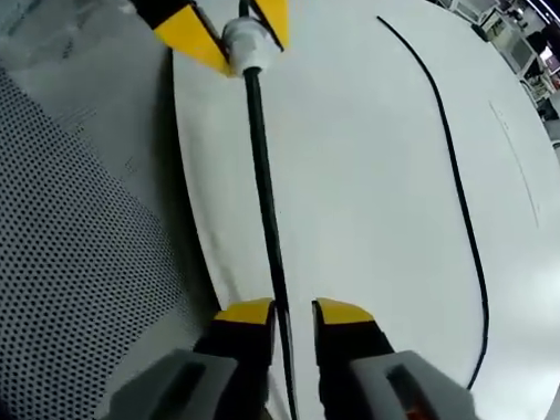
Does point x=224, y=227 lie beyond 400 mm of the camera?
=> No.
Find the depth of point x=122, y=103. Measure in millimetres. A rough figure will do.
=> 193 mm.
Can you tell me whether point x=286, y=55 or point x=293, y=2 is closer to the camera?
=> Point x=286, y=55.
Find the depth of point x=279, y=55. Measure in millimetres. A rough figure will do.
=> 233 mm.
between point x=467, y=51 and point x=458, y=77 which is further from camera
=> Point x=467, y=51.
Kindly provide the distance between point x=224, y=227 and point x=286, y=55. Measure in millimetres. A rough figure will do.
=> 209 mm.
